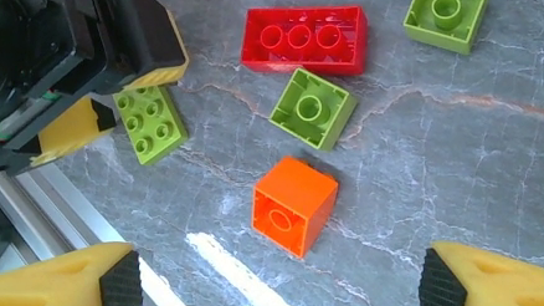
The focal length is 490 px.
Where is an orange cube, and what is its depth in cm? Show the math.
Pixel: (293, 207)
Edge pixels: (269, 239), (312, 167)
Apparent size = sqrt((312 - 269)^2 + (239 - 167)^2) = 84 px
Physical size: about 4.2 cm
Distance from the camera = focal length * physical size / apparent size = 490 * 4.2 / 84 = 24.5 cm
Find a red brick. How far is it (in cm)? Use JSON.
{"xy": [303, 39], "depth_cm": 26.4}
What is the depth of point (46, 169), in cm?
32.6
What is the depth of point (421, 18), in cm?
24.0
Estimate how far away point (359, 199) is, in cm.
24.5
